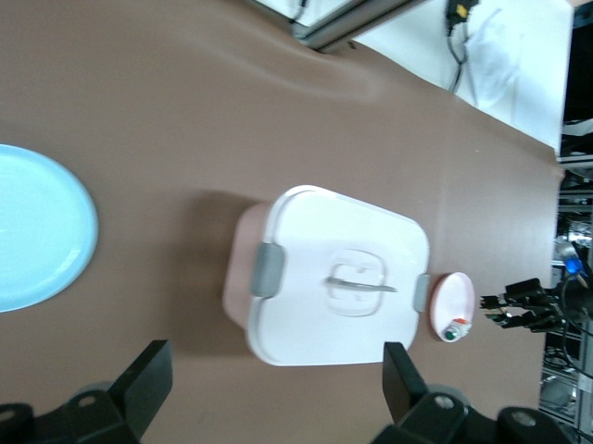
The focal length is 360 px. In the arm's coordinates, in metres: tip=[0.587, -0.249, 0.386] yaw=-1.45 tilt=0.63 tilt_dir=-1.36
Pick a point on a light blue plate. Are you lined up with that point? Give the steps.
Light blue plate: pixel (48, 215)
Going straight down, the gripper lands at: (121, 267)
Error right in the image ≈ -0.079 m
Error up in the image ≈ 0.072 m
Image right, in the arm's axes = (cos(yaw), sin(yaw)) = (cos(-1.45), sin(-1.45)) = (0.121, -0.993)
Image up, in the arm's axes = (-sin(yaw), cos(yaw)) = (0.993, 0.121)
Move = error right * image right + error up * image up = -0.079 * (0.121, -0.993) + 0.072 * (0.993, 0.121) = (0.062, 0.087) m
Target = tip + move = (0.587, -0.249) + (0.062, 0.087) = (0.649, -0.162) m
Distance to move = sqrt(0.062^2 + 0.087^2) = 0.107 m
Lined up (within 0.02 m)? 0.107 >= 0.02, so no
